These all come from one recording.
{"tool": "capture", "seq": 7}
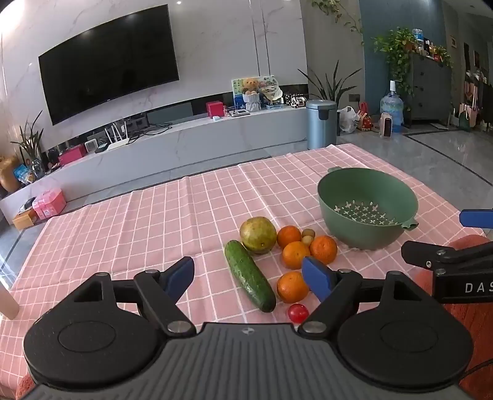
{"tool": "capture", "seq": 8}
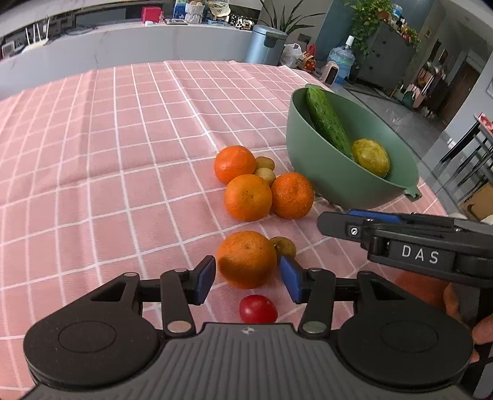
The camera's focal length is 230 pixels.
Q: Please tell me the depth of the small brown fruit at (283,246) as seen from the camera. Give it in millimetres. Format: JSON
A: {"result_mm": 190}
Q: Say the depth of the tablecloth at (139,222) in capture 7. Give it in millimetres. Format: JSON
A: {"result_mm": 525}
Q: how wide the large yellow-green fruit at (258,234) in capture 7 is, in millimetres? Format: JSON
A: {"result_mm": 59}
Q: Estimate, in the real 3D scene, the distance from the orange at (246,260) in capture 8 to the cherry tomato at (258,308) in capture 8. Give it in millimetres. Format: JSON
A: {"result_mm": 43}
